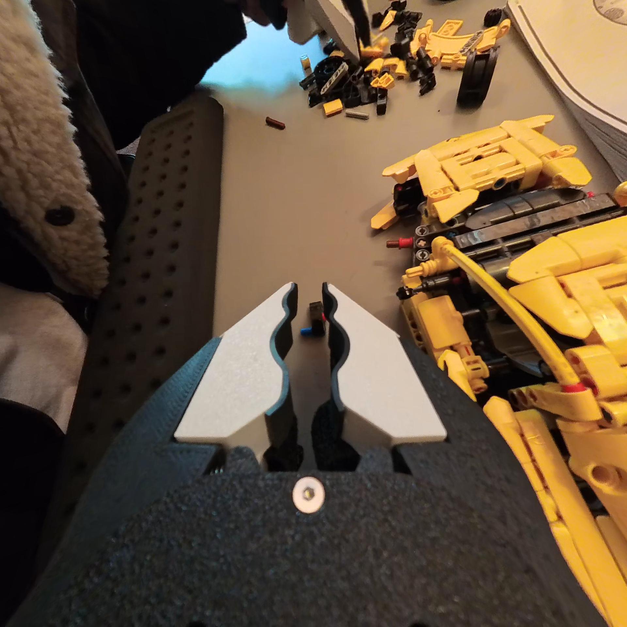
> Less than 170 mm between the lens and the spot at (x=617, y=382)? Return a boolean.
True
> Q: distance between the spot at (x=19, y=5) and the spot at (x=519, y=363)?
Around 280 mm.
> How far does the spot at (x=47, y=549) lie from the point of view of this shot?
Around 147 mm.
> how far between the spot at (x=484, y=586) and the spot at (x=565, y=156)
Around 178 mm.
> Relative to the camera, is the spot at (x=19, y=5) nearer than the spot at (x=484, y=586)? Return a boolean.
False
